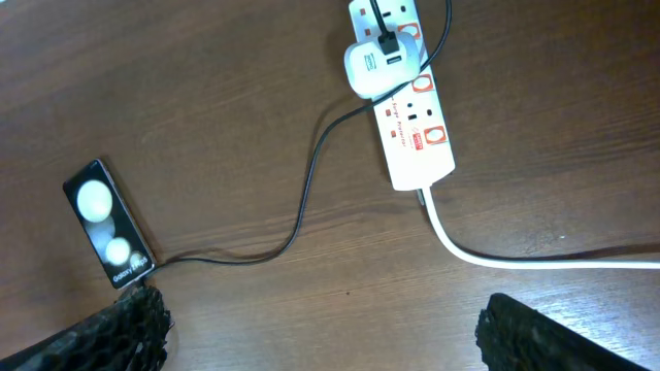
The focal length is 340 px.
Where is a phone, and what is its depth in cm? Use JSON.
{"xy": [97, 202], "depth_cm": 43.9}
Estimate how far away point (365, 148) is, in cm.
37.5
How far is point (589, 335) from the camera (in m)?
0.335
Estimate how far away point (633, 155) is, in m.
0.322
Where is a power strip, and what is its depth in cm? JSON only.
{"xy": [408, 113], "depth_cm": 33.9}
